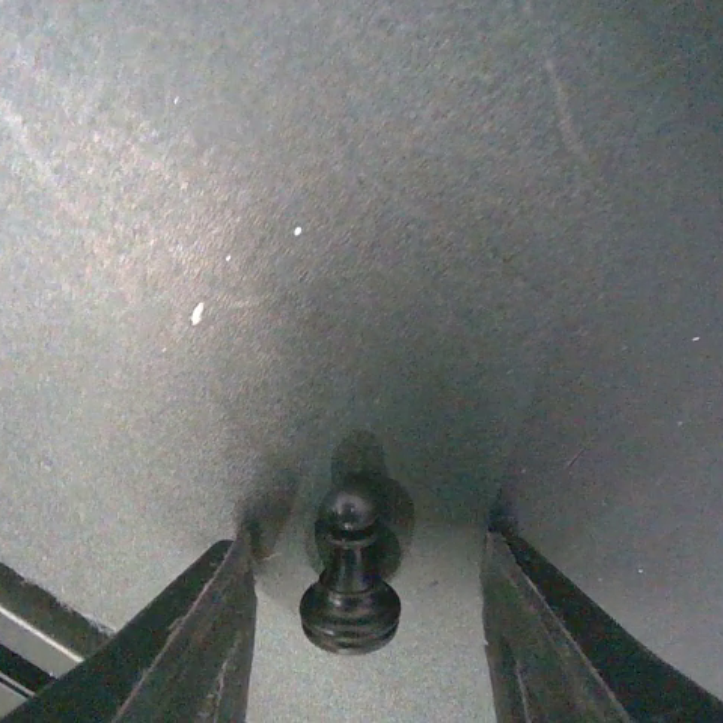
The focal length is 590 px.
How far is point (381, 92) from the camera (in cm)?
6.9
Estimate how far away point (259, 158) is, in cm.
7.4
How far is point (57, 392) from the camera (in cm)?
9.1
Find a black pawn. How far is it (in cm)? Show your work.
Location: (348, 609)
Edges: (323, 503), (361, 652)
Size in pixels = √((361 - 323)² + (652 - 503)²) = 154 px
Physical size ≈ 2.4 cm
Distance = focal length × physical size / size in pixels = 590 × 2.4 / 154 = 9.2 cm
